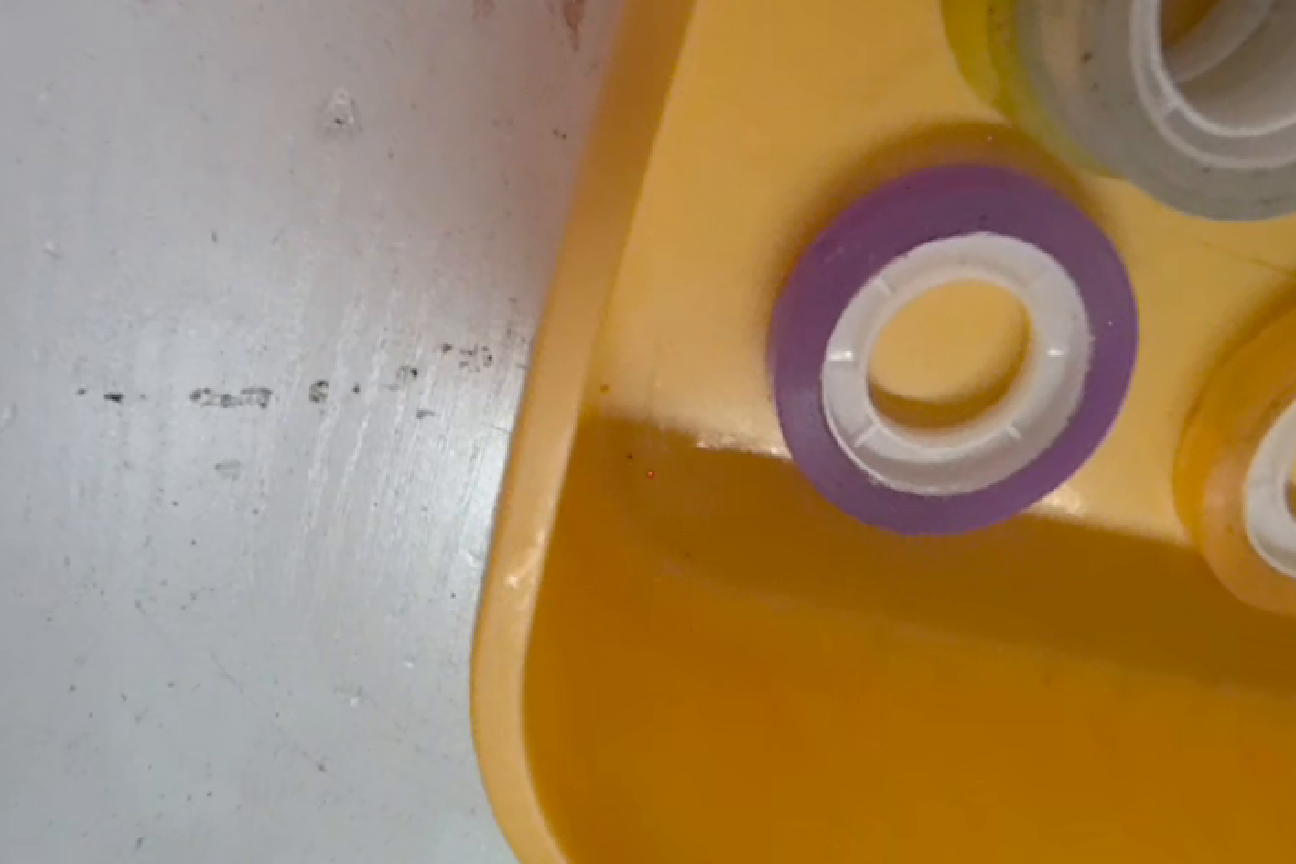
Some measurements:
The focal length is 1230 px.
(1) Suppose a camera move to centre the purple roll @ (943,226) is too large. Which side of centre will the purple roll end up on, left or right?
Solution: left
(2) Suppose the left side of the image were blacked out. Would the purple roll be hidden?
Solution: no
